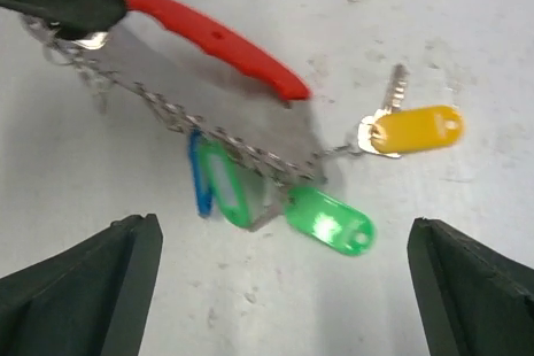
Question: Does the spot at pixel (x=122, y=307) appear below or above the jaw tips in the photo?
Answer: below

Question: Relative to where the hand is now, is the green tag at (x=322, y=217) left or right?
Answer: right

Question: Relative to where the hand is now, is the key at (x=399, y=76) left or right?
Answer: right

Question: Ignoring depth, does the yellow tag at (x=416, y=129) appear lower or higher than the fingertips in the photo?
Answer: higher

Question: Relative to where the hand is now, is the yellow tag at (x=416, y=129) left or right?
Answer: right

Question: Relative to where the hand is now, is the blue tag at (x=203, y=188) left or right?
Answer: left

